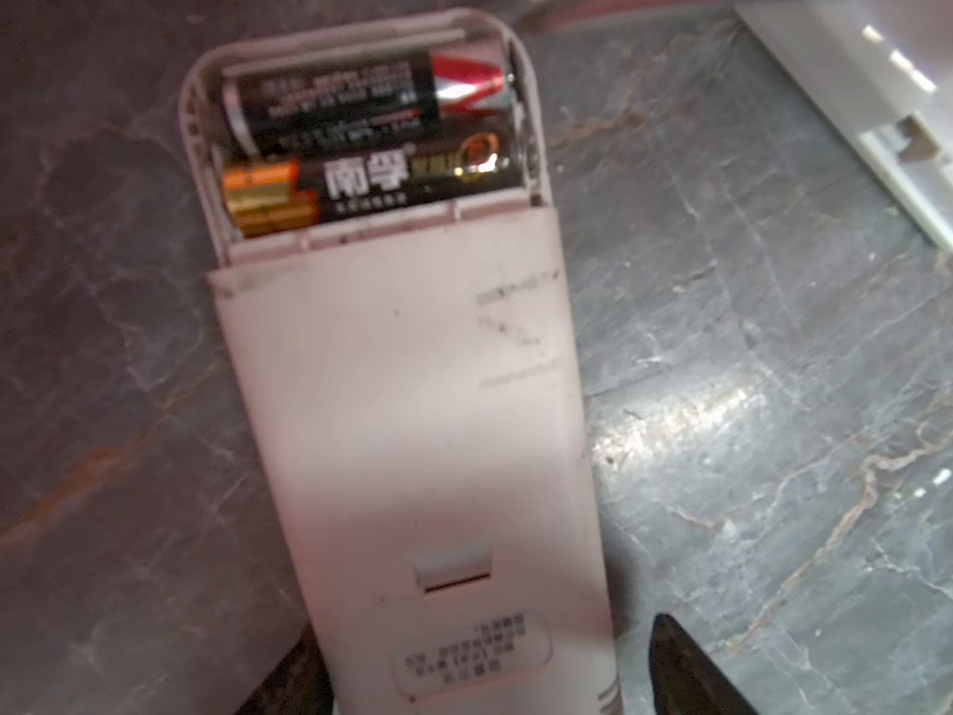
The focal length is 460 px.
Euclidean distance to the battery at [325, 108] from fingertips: 9.5 cm.
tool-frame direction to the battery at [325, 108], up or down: Up.
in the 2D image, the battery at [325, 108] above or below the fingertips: Above.
